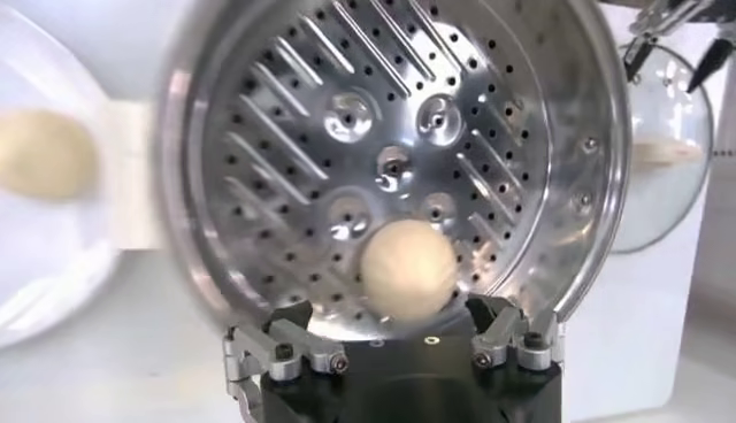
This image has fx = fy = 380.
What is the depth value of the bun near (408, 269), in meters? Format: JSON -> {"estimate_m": 0.270}
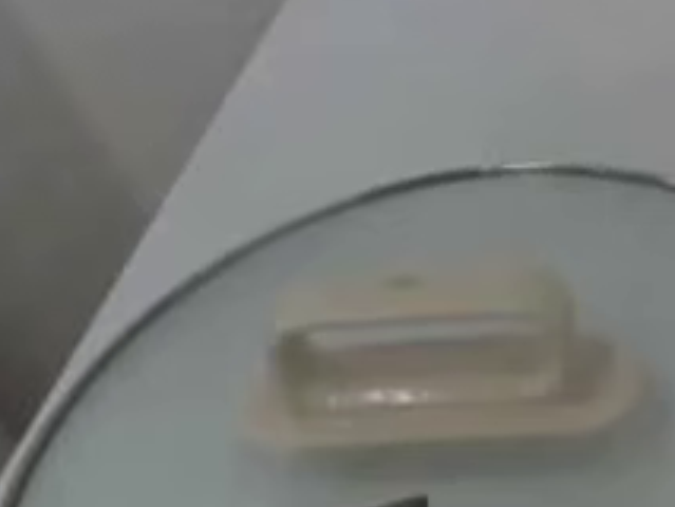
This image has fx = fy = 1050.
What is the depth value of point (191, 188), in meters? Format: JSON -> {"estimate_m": 0.489}
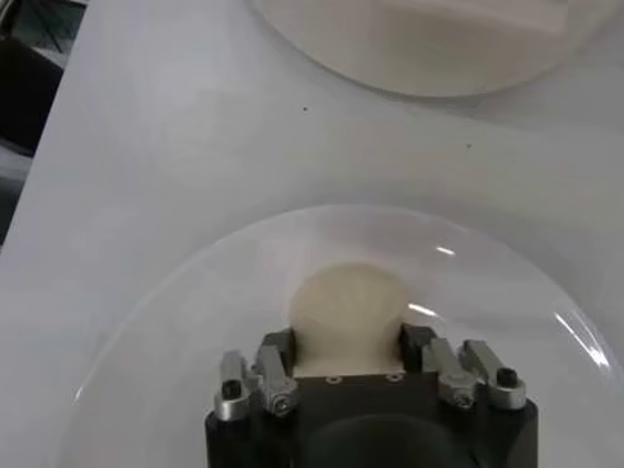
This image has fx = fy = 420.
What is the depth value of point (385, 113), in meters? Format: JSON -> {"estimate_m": 0.280}
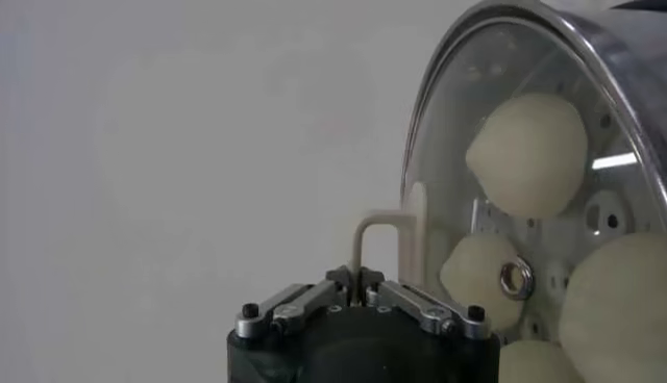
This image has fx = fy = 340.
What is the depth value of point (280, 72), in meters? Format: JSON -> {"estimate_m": 0.562}
